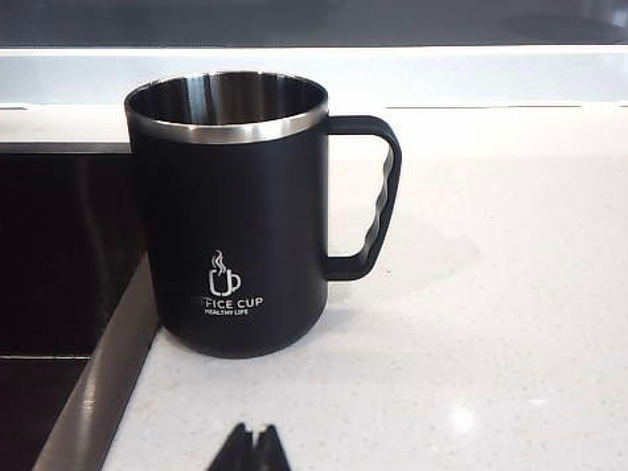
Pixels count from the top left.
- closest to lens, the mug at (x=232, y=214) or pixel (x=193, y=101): mug at (x=232, y=214)
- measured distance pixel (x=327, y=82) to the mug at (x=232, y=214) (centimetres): 38.8
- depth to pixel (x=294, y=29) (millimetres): 583
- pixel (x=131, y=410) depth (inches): 9.5
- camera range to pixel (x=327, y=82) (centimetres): 58.8
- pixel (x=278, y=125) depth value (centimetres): 21.9
